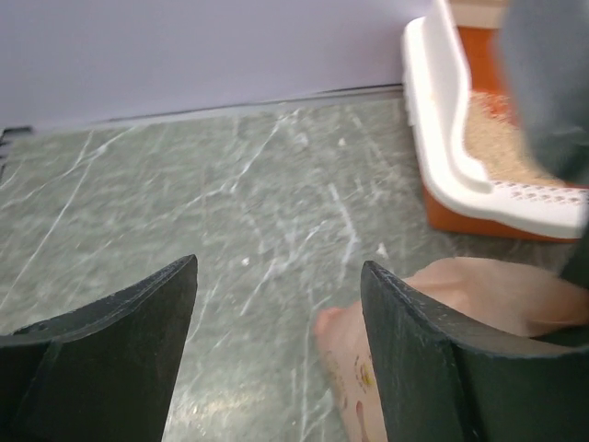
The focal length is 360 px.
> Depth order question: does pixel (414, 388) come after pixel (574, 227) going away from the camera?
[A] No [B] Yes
A
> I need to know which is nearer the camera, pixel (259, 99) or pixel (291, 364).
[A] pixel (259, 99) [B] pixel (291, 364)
B
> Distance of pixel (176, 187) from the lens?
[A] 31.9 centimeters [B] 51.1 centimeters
B
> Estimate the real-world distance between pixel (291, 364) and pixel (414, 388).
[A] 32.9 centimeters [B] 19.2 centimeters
A
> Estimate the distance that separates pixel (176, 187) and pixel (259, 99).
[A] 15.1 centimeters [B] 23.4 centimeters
B
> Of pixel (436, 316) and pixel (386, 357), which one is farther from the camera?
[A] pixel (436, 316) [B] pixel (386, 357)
B
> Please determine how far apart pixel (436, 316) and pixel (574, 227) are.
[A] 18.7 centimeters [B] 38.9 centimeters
B
